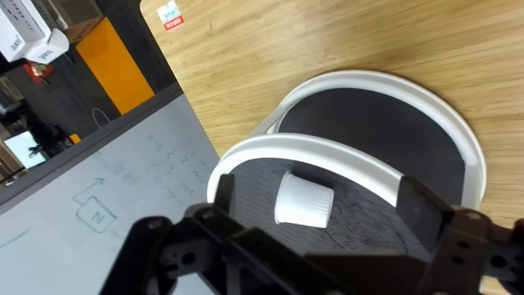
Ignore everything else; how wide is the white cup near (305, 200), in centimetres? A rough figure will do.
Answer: approximately 5 centimetres
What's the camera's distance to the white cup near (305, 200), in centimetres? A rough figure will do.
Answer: approximately 26 centimetres
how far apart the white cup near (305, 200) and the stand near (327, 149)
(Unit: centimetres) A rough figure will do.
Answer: approximately 5 centimetres
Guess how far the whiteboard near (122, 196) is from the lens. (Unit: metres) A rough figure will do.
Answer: approximately 0.95 metres
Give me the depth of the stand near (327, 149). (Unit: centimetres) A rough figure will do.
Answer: approximately 26 centimetres
